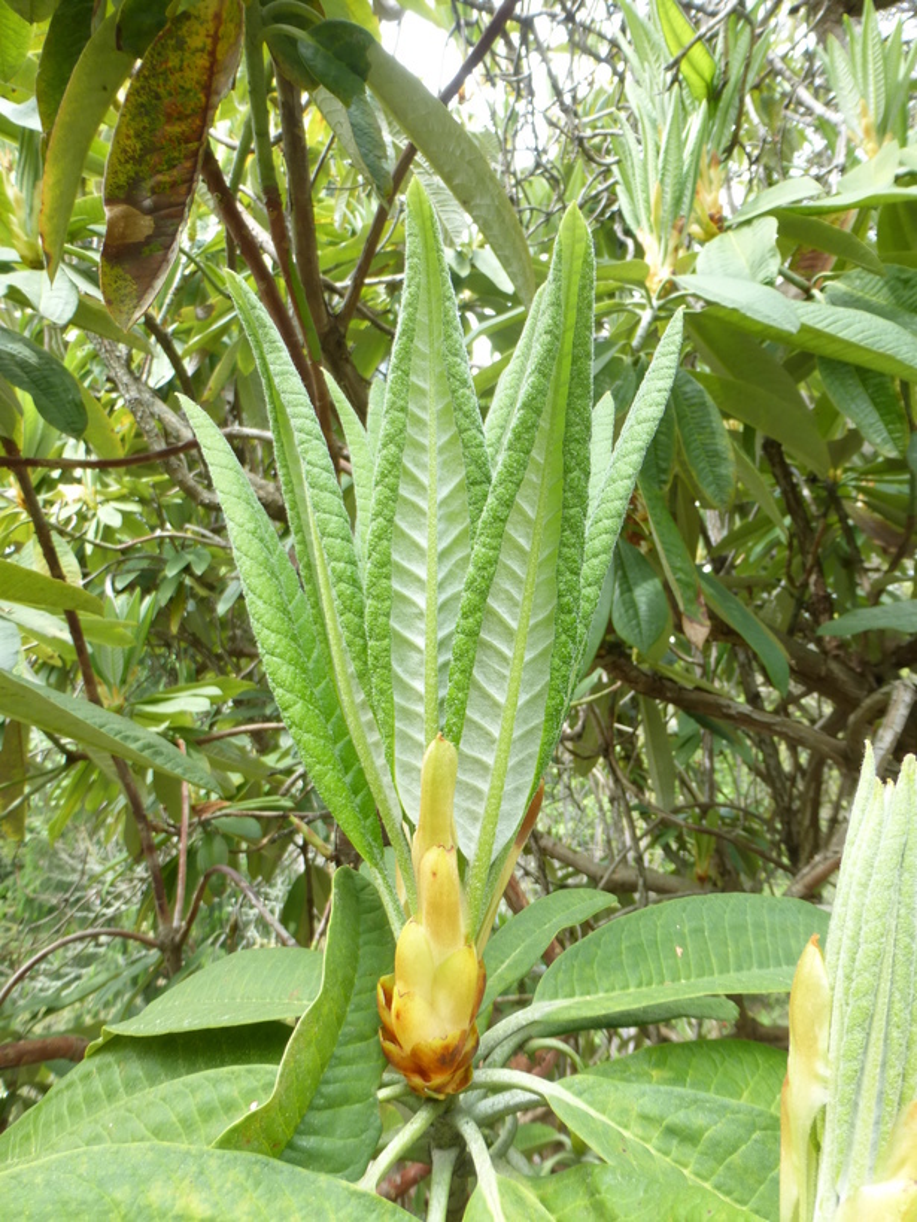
If the young leaf rosette @ x=440, y=607 and the green leaf @ x=524, y=572 were placed side by side, the bigger would be the young leaf rosette.
The young leaf rosette @ x=440, y=607 lies at roughly 25 centimetres from the camera.
